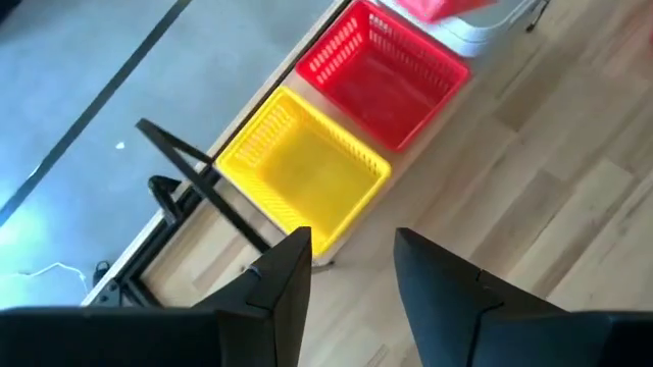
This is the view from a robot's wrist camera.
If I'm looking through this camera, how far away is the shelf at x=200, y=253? 46 centimetres, roughly.
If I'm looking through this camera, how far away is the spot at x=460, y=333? 7 centimetres, roughly.
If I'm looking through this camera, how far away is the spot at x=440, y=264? 8 centimetres, roughly.
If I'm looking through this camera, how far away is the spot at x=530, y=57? 41 centimetres, roughly.
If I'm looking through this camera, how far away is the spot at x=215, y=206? 27 centimetres, roughly.
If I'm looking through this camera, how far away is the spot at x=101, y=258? 150 centimetres, roughly.
